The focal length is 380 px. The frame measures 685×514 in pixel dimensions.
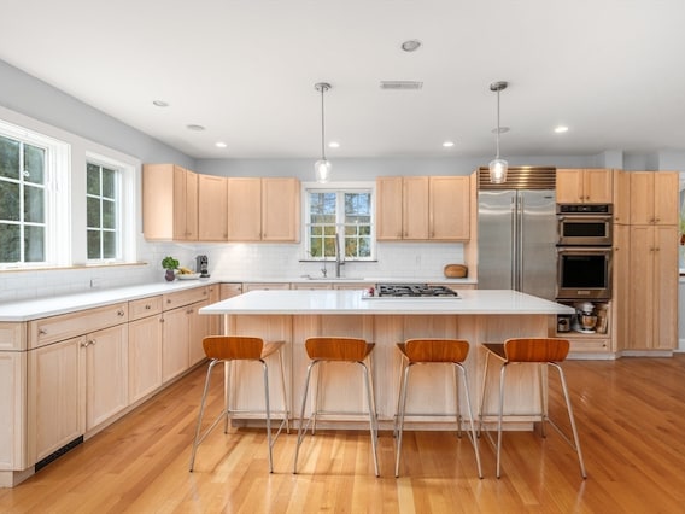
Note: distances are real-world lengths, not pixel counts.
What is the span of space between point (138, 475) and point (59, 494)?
37 centimetres

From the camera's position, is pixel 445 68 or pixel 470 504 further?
pixel 445 68

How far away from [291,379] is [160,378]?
1484mm

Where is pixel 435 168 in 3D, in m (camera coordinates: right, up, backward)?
(1.31, 1.24, -5.26)

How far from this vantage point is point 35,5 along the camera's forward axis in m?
2.10

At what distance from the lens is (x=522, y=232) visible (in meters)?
4.46

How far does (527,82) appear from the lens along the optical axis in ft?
9.43

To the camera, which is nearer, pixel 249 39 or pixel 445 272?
pixel 249 39

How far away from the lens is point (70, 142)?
3.26m

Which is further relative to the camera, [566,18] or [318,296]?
[318,296]

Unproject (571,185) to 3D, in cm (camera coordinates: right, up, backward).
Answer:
(276, 87, -449)

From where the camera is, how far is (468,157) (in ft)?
17.1

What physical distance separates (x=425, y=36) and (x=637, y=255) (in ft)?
13.4

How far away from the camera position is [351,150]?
16.1 ft

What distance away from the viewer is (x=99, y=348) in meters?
2.71

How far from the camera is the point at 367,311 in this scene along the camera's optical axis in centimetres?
233

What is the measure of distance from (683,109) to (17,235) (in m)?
5.72

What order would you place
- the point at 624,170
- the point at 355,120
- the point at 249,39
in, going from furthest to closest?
the point at 624,170, the point at 355,120, the point at 249,39

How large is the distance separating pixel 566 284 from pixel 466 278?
3.81 ft

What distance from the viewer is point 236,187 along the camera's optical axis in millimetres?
5112

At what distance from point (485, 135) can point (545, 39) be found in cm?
197

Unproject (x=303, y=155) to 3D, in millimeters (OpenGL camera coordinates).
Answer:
(-525, 1389, -5206)

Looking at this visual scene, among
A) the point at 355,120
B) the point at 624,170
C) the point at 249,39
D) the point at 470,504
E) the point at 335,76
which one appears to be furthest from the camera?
the point at 624,170
